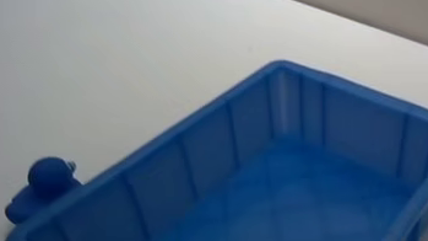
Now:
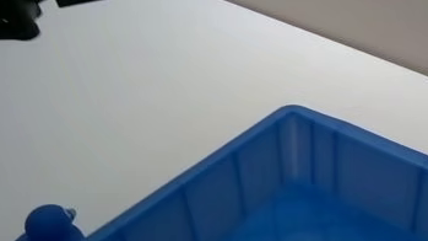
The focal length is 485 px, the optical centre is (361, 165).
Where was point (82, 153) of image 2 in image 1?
[79, 115]
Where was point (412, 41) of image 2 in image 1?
[396, 5]
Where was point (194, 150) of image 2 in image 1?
[187, 111]
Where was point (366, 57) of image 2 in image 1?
[351, 23]
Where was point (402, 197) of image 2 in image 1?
[388, 144]
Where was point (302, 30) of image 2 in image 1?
out of view
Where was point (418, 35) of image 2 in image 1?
out of view
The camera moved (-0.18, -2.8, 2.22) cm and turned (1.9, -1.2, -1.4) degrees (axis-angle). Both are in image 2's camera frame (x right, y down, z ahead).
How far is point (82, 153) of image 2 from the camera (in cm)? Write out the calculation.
Same point in image 1: (79, 115)
Lens distortion: small
Without the rotation = (79, 115) rotated by (-1.9, 1.2, 1.4) degrees = (94, 125)
Parallax in y = 125 - 153 = -28 px
Pixels from centre = 125 - 165 = -40 px
Depth = (focal length · move down - pixels from centre · move ahead) / parallax = (485 · (-2.8) - (-40) · 2.22) / (-28) = (-1358 - (-88.8)) / (-28) = -1269.2 / (-28) = 45.3 cm
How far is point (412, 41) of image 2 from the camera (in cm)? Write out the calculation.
Same point in image 1: (396, 5)
Lens distortion: small
Without the rotation = (396, 5) rotated by (-1.9, 1.2, 1.4) degrees = (409, 23)
Parallax in y = 23 - 41 = -18 px
Pixels from centre = 23 - 165 = -142 px
Depth = (focal length · move down - pixels from centre · move ahead) / parallax = (485 · (-2.8) - (-142) · 2.22) / (-18) = (-1358 - (-315.24)) / (-18) = -1042.76 / (-18) = 57.9 cm
